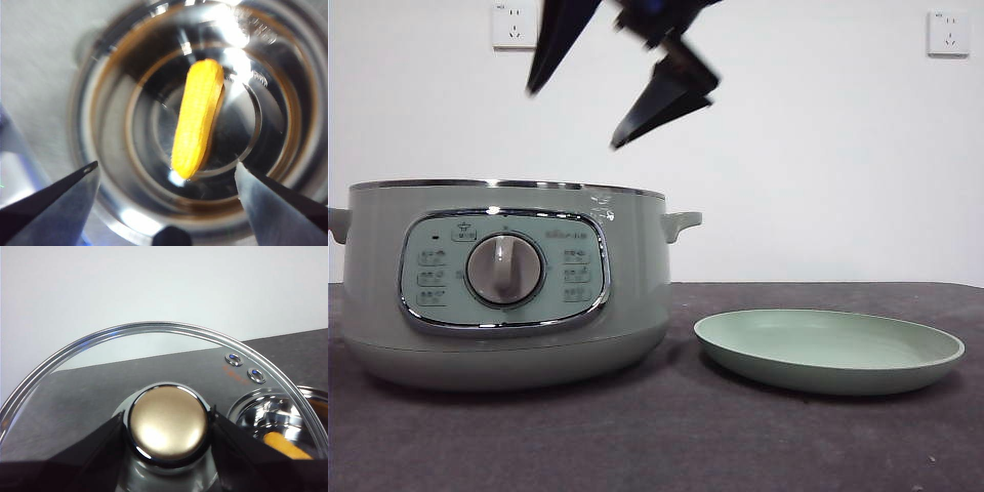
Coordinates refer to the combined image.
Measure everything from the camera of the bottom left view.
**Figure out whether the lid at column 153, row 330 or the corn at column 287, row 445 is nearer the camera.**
The lid.

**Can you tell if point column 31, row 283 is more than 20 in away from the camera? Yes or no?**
Yes.

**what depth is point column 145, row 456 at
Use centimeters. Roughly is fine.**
10 cm.

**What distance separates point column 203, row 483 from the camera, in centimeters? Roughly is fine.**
11 cm.

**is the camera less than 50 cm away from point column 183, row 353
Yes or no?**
No.

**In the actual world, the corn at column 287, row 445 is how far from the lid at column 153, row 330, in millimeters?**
342 mm.

